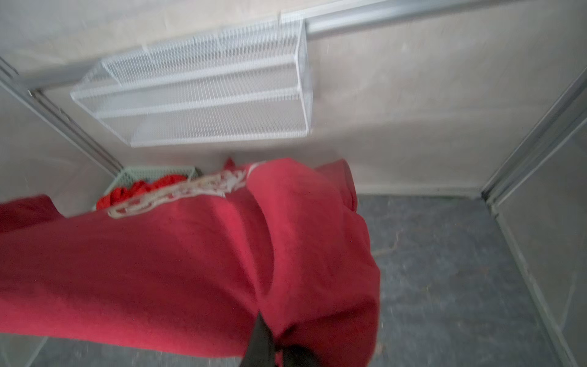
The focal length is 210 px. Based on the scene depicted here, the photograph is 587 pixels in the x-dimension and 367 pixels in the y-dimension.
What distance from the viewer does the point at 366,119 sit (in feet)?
1.400

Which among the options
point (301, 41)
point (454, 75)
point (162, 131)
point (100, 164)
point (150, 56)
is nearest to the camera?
point (301, 41)

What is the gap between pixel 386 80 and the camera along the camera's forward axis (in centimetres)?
35.9

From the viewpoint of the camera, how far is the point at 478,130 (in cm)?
39.4

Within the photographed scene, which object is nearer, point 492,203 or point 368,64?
point 368,64

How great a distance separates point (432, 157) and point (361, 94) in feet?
0.757

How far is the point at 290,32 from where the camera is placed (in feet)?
1.003

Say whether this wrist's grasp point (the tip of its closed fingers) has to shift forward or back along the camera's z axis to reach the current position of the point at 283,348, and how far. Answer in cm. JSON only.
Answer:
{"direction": "back", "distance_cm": 2.6}

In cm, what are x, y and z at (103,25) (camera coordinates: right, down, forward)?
(-33.3, -27.8, 38.5)

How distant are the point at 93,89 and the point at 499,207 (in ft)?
2.990

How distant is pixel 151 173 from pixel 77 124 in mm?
245

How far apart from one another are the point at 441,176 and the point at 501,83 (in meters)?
0.225

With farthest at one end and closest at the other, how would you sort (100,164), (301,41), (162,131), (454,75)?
(100,164) > (162,131) > (454,75) > (301,41)

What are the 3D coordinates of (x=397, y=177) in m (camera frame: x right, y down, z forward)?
(0.302, -0.014, 0.534)

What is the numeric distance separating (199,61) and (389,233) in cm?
54.5

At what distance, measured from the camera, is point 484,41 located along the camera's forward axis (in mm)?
291

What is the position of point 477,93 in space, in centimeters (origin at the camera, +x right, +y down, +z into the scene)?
(32.8, -14.2, 34.5)

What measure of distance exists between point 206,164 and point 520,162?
0.779 metres

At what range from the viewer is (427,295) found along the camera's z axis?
422mm

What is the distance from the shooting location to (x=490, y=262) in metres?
0.431

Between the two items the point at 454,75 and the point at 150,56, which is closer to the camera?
the point at 454,75

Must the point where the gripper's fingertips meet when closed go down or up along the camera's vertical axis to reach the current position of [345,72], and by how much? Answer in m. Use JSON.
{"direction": "up", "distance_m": 0.235}

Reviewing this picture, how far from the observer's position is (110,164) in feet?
2.474

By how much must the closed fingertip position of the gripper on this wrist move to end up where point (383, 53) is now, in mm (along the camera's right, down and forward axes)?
(164, -245, 234)

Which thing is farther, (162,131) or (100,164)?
(100,164)

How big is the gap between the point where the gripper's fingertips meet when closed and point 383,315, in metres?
0.436

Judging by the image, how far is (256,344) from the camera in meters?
0.063
